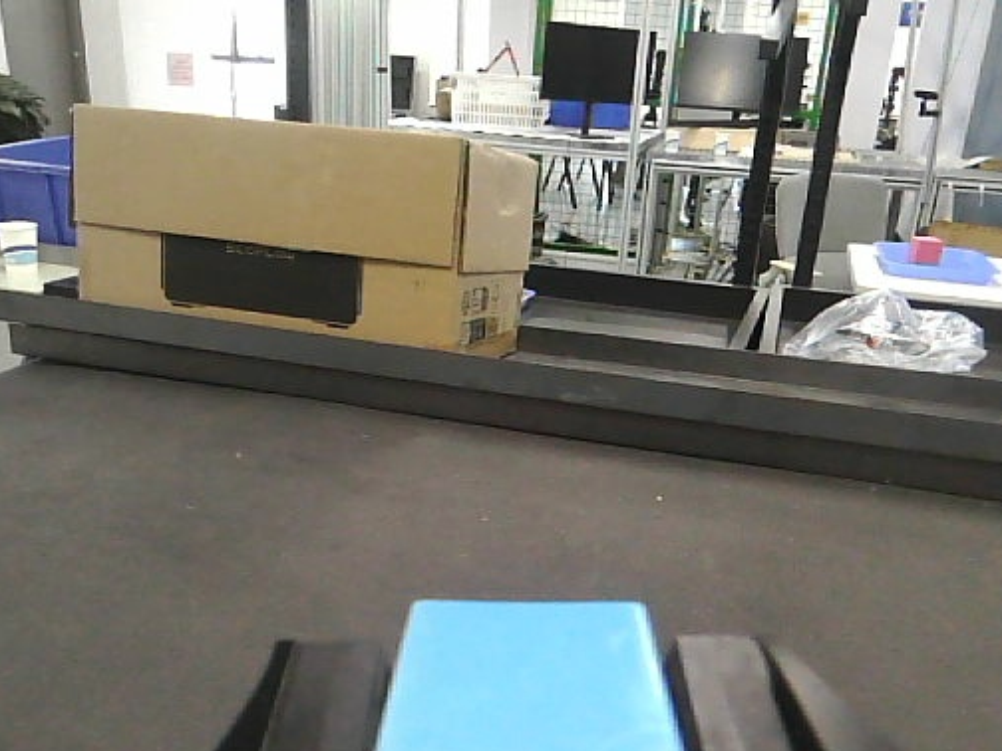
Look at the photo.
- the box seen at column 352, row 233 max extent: 0.50 m
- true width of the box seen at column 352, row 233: 0.21 m
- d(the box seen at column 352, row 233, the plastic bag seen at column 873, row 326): 0.89 m
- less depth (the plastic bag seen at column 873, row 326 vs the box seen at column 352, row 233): the box
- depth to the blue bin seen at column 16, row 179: 1.65 m
